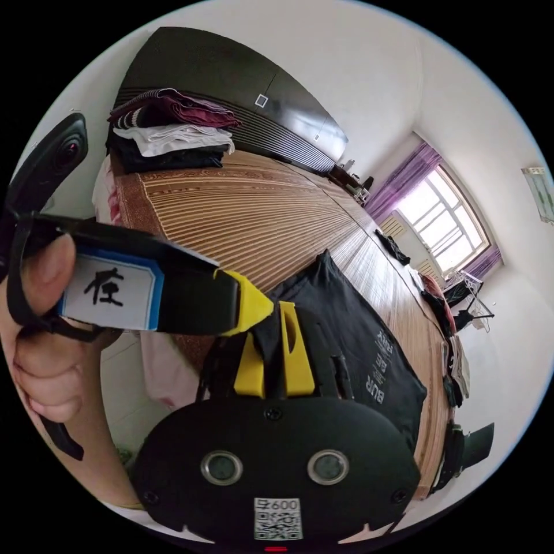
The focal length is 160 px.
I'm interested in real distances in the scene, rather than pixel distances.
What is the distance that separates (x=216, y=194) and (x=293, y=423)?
0.450 m

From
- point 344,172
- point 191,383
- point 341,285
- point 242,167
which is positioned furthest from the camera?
point 344,172

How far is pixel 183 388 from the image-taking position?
0.552ft

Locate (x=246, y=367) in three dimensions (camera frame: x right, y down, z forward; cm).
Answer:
(-1.3, 3.9, 6.9)

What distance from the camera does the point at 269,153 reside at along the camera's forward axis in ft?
3.153

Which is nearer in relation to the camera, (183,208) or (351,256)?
(183,208)

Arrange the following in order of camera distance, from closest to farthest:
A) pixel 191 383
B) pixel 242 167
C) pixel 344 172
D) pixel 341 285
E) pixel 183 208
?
1. pixel 191 383
2. pixel 183 208
3. pixel 341 285
4. pixel 242 167
5. pixel 344 172

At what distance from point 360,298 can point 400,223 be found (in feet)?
13.357

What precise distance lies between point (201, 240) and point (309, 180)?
3.232ft

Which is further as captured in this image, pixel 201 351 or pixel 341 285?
pixel 341 285

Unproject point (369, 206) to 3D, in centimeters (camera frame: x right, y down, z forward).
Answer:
(226.9, -180.5, 327.9)

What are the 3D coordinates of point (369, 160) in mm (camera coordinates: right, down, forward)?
(1802, -2296, 2253)

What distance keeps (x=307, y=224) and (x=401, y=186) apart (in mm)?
3980

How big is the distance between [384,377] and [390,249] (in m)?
1.133

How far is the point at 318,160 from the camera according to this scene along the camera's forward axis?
142.7 centimetres

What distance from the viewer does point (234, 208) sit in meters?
0.372

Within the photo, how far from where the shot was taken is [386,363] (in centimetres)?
33.1

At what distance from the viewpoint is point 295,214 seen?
52.7 cm

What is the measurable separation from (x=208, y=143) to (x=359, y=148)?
100.57 inches

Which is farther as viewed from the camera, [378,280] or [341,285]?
[378,280]

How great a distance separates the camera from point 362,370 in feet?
0.911

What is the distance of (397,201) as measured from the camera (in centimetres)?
283.5

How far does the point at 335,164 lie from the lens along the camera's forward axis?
5.593ft
